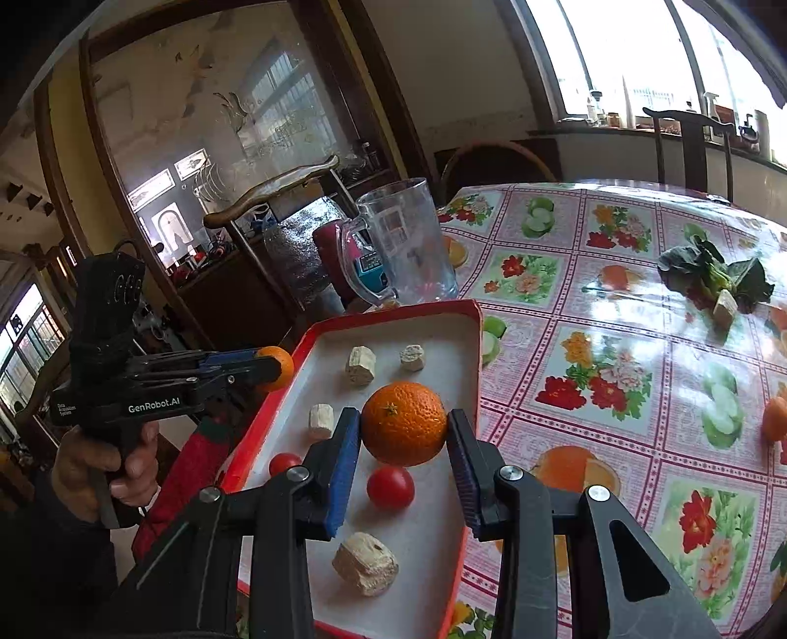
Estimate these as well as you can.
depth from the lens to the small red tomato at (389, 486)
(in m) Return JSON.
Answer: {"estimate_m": 0.178}
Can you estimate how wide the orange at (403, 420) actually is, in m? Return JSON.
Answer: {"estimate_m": 0.033}
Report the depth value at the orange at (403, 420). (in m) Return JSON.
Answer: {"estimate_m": 0.109}
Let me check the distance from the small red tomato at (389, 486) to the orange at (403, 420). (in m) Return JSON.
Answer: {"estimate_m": 0.096}
